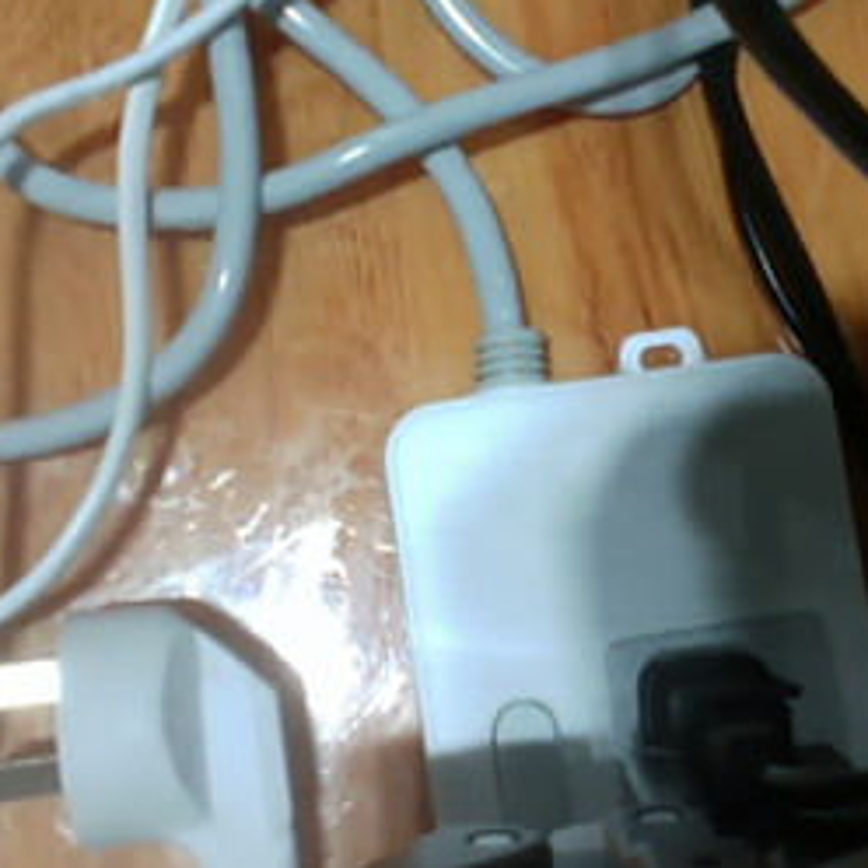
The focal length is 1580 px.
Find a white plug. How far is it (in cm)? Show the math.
Location: (166, 768)
Edges: (90, 846), (198, 626)
Apparent size = sqrt((198 - 90)^2 + (846 - 626)^2) = 245 px
Physical size: about 3.6 cm
Depth = focal length * physical size / apparent size = 1580 * 3.6 / 245 = 23.2 cm
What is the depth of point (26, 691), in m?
0.25
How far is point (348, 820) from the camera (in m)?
0.26
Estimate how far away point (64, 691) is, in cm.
23.3
